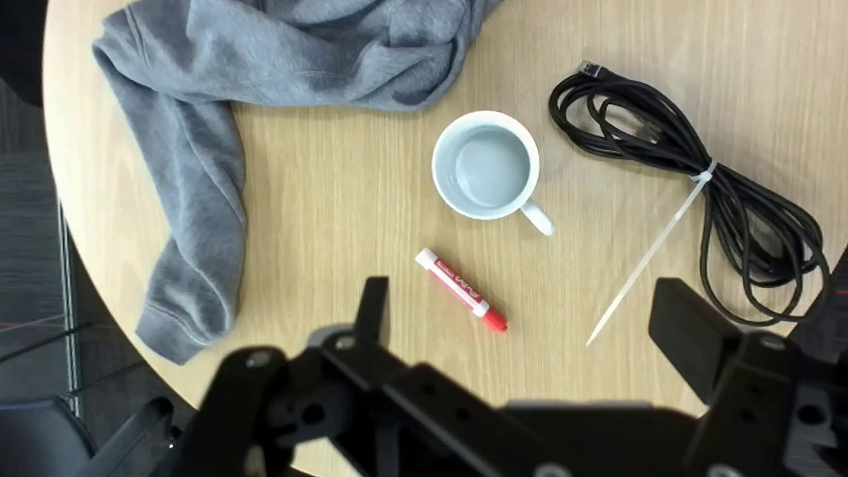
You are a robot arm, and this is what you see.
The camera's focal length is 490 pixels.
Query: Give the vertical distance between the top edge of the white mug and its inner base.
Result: approx. 0.086 metres
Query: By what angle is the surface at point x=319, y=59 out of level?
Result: approx. 28 deg
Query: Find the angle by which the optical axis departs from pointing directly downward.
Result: approx. 13 deg
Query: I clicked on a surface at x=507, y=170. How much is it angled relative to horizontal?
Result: approx. 5 deg
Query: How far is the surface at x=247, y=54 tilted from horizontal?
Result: approx. 20 deg
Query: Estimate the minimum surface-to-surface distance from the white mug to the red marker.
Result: approx. 0.063 metres
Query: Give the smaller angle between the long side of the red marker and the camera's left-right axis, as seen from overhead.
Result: approx. 41 deg
